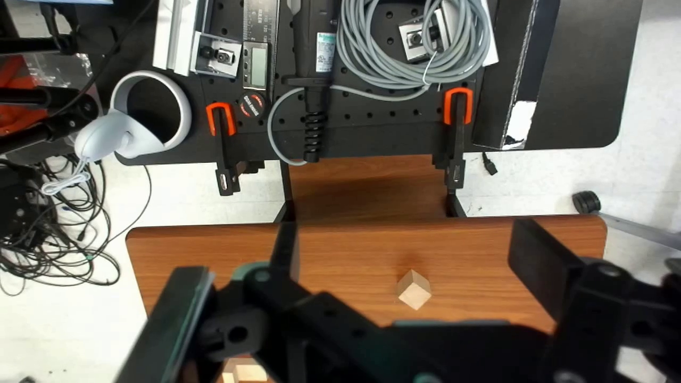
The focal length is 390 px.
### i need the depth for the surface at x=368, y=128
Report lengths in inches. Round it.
18 in

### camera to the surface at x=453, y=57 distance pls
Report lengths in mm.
409 mm

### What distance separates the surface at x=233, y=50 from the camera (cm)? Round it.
44 cm

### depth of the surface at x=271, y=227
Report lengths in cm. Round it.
50 cm

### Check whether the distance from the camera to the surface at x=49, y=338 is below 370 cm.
yes

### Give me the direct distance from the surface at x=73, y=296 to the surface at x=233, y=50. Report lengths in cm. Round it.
155 cm

